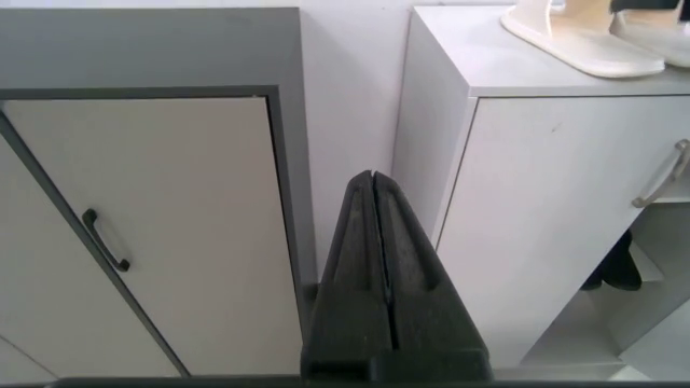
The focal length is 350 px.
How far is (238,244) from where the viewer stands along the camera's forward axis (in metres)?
0.454

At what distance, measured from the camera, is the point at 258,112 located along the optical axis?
1.086ft

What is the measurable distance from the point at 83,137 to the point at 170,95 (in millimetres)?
107

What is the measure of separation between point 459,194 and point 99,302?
547 millimetres

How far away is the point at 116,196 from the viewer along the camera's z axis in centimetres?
39.3

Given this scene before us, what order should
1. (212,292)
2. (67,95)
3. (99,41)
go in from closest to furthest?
(67,95) → (99,41) → (212,292)

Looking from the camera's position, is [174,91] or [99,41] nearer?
[174,91]

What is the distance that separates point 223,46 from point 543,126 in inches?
13.69

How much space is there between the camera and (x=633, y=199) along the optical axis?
42.1 centimetres

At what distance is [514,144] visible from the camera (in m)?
0.361

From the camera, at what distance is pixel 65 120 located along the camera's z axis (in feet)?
1.077

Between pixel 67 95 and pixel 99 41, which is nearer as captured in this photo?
pixel 67 95

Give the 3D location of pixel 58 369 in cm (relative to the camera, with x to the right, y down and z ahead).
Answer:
(-55.5, 32.9, 67.5)

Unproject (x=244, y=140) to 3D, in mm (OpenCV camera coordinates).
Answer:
(-100, -59, 350)

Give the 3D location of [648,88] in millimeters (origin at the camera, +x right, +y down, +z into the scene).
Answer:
(286, -105, 325)

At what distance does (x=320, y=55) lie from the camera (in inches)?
22.59

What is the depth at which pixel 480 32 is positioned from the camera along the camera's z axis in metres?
0.426

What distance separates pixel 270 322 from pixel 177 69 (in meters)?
0.421

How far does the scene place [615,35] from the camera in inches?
15.60

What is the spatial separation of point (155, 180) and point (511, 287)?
0.516 meters

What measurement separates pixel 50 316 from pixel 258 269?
0.359 m

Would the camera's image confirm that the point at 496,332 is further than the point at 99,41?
Yes

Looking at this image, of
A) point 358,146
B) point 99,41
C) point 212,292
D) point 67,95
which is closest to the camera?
point 67,95
